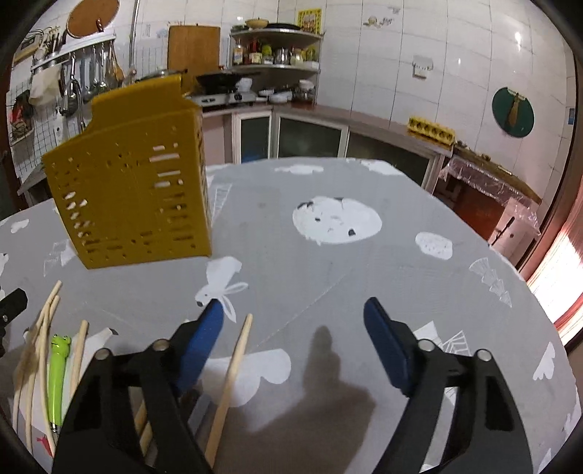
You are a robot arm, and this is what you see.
(1) the depth at the corner shelf near x=276, y=47? Answer in a sentence.
Solution: That's 1368 millimeters.
(2) the depth at the spot at x=427, y=298? Answer in a sentence.
Solution: That's 176 millimeters.
(3) the depth at the spot at x=239, y=82? Answer in a sentence.
Solution: That's 1248 millimeters.
(4) the depth at the spot at x=227, y=92? Answer in a sentence.
Solution: That's 1174 millimeters.
(5) the depth at the spot at x=386, y=408? Answer in a sentence.
Solution: That's 103 millimeters.
(6) the depth at the yellow perforated utensil holder near x=134, y=197? Answer in a sentence.
Solution: That's 146 millimeters.
